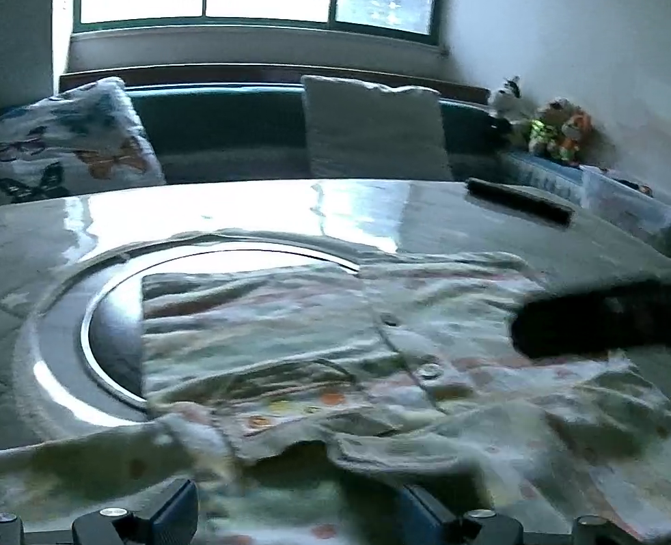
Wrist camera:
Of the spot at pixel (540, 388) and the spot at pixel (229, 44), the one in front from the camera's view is the spot at pixel (540, 388).
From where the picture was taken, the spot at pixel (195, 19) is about 8.0 feet away.
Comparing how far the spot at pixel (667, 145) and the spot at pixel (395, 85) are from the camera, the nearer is the spot at pixel (667, 145).
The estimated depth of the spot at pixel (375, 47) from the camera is 8.9 feet.
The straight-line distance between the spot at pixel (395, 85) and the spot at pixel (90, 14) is 5.4 feet.
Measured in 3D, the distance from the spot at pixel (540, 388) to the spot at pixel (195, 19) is 8.9 feet.
